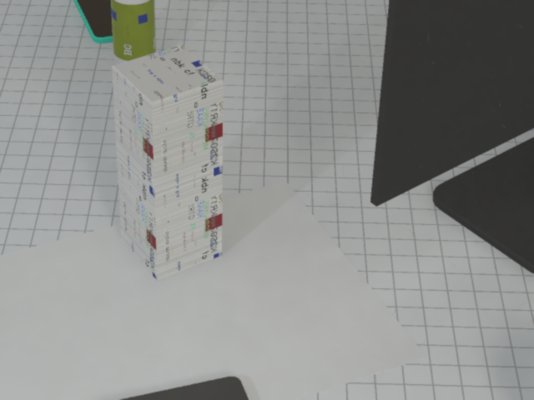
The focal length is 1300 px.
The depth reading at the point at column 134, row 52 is 148cm.
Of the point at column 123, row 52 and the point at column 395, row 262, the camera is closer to the point at column 395, row 262.
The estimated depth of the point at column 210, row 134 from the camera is 115cm.
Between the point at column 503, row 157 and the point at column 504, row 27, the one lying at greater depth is the point at column 503, row 157.
